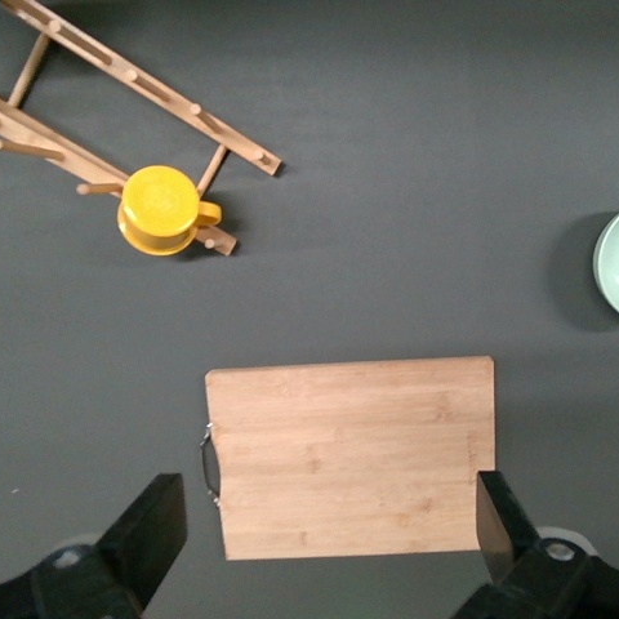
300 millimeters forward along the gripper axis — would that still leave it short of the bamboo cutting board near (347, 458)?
yes
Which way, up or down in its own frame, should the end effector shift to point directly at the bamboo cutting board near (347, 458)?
down
